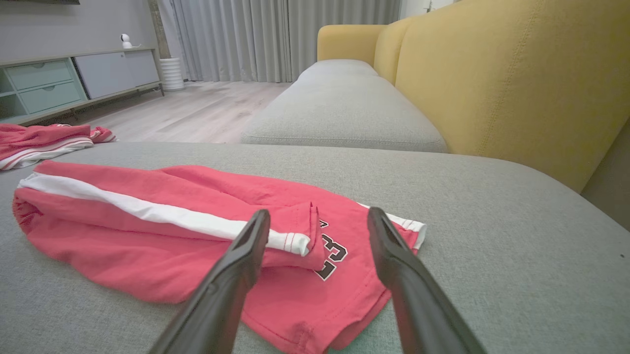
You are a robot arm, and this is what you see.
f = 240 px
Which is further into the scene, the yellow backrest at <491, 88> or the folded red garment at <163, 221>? The yellow backrest.
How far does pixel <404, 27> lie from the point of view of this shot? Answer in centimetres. 139.8 centimetres.
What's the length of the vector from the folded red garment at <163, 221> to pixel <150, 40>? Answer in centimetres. 373.6 centimetres.
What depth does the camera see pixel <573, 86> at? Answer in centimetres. 43.8 centimetres.
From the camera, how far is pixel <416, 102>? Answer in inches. 38.4 inches.
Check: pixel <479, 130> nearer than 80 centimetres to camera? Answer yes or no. Yes.
